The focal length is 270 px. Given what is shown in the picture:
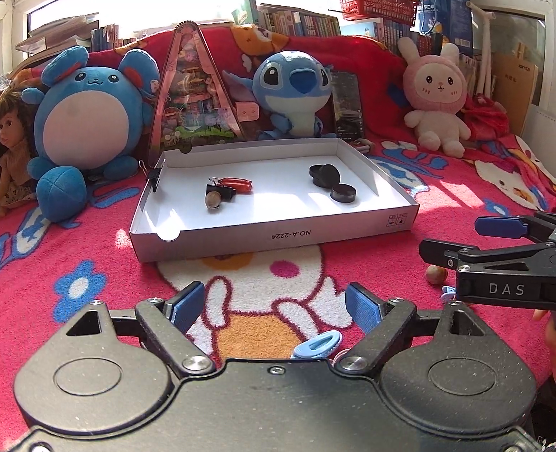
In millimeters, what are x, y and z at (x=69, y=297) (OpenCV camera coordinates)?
(-192, 67, 186)

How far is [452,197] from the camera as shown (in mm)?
360

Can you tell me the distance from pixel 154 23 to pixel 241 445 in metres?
0.828

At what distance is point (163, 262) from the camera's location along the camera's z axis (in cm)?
23.5

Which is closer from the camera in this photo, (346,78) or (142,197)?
(142,197)

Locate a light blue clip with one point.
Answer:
(318, 345)

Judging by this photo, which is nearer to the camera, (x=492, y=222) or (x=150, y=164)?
(x=492, y=222)

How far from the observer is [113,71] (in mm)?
327

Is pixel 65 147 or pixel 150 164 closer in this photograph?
pixel 65 147

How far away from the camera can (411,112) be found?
541 mm

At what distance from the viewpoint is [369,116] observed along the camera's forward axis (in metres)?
0.556

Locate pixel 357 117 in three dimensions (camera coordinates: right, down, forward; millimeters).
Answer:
(177, -240, 542)

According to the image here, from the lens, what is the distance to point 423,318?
86 mm

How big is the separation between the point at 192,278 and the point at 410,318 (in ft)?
0.606

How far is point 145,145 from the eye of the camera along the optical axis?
0.413 meters

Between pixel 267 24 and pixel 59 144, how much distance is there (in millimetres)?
490

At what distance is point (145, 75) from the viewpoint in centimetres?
35.1

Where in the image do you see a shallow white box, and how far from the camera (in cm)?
[272,239], 24.5 cm

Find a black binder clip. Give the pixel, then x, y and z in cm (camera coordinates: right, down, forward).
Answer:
(222, 192), at (-6.7, -4.0, 31.7)

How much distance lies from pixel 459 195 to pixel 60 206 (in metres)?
0.589
